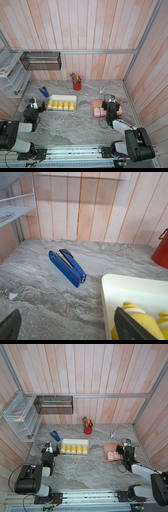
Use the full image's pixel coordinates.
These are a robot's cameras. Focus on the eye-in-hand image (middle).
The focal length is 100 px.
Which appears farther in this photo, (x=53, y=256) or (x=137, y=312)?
(x=53, y=256)

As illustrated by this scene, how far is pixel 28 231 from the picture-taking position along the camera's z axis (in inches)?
17.93

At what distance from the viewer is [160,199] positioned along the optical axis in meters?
0.433

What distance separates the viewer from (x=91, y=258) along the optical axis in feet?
1.182

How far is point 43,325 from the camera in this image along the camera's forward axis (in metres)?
0.172

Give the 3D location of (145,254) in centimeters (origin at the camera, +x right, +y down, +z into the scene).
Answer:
(23.4, -0.3, 42.3)

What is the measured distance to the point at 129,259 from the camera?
386 millimetres

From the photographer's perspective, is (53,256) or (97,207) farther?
(97,207)

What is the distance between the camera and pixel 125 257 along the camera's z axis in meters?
0.389

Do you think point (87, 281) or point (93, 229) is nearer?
point (87, 281)

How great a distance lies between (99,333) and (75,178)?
0.459m

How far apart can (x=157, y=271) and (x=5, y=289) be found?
0.451m

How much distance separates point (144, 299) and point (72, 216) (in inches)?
14.79

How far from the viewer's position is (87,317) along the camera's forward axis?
0.657ft

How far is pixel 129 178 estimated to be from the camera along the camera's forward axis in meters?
0.390

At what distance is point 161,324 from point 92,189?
0.423m

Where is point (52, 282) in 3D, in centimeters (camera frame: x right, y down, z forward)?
(-8.8, 6.8, 25.3)
